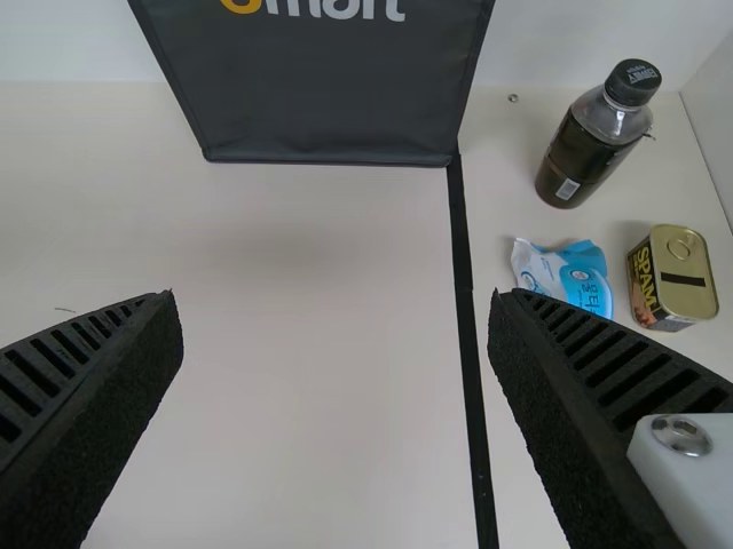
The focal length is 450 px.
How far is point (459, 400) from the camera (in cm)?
42.3
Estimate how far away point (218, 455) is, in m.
0.399
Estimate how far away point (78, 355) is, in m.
0.085
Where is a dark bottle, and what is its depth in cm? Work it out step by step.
Position in the image: (607, 120)
Endpoints: (541, 197), (654, 66)
Span in the image = sqrt((654 - 541)^2 + (197 - 66)^2) = 173 px
Real span ≈ 16.7 cm
Distance = focal length * real span / span in the image = 450 * 16.7 / 173 = 43.4 cm
